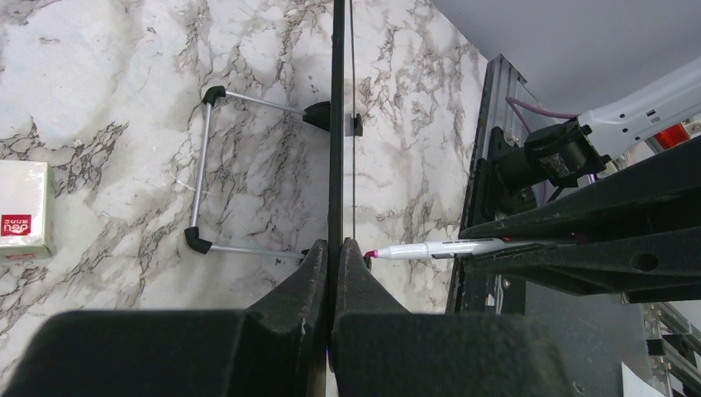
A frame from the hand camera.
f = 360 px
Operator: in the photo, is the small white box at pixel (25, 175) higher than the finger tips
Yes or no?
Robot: yes
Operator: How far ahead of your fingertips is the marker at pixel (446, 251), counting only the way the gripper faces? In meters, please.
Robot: about 0.027 m
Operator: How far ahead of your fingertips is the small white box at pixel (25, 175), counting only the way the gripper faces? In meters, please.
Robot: about 0.071 m
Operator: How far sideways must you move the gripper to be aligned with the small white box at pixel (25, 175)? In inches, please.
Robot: left: 7.5 in
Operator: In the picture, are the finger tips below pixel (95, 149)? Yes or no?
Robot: yes
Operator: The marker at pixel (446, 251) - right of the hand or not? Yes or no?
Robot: yes
